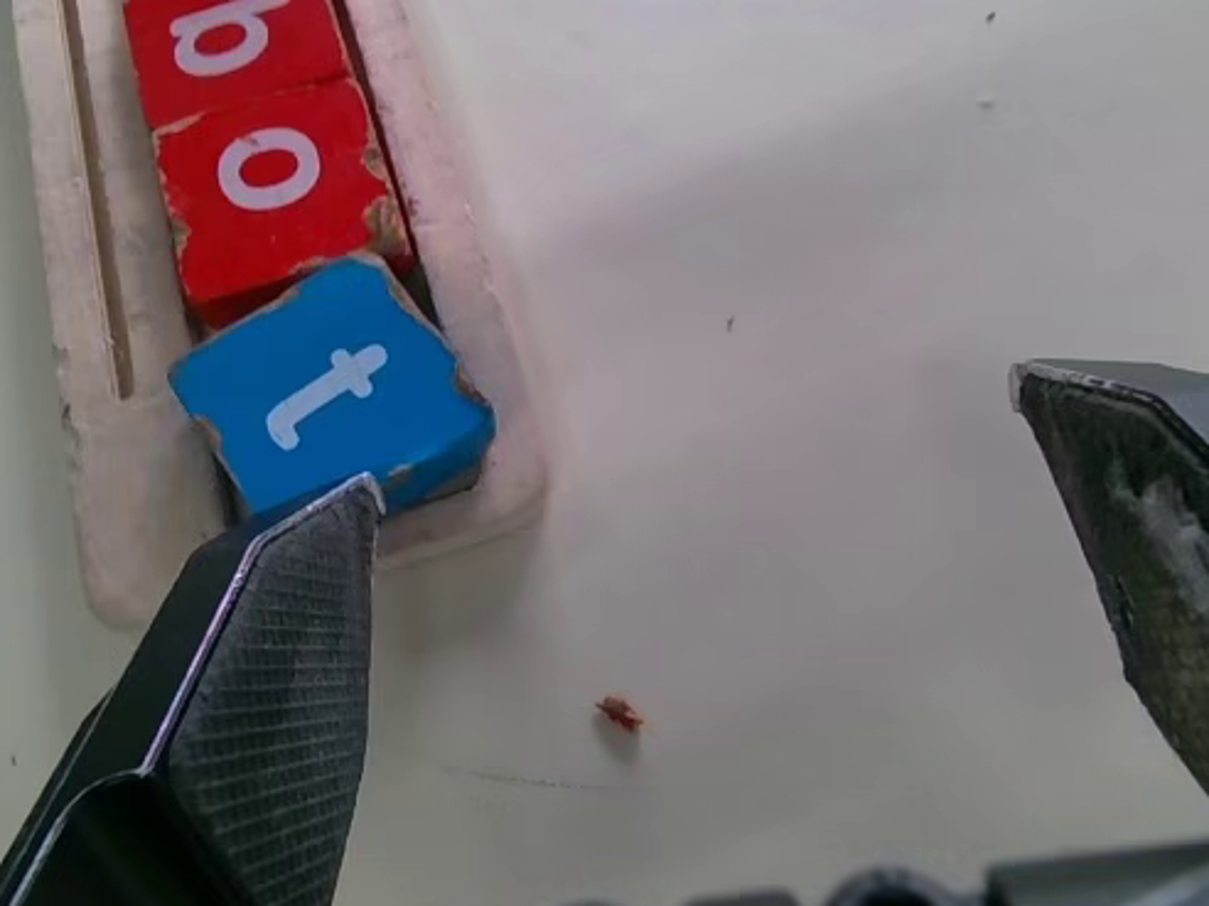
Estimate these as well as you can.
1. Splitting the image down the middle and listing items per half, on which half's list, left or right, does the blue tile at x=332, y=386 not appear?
right
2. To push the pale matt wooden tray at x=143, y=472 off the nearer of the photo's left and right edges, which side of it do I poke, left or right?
right
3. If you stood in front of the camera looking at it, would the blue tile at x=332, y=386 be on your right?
yes
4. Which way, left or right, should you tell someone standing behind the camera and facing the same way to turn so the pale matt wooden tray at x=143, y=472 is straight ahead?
left
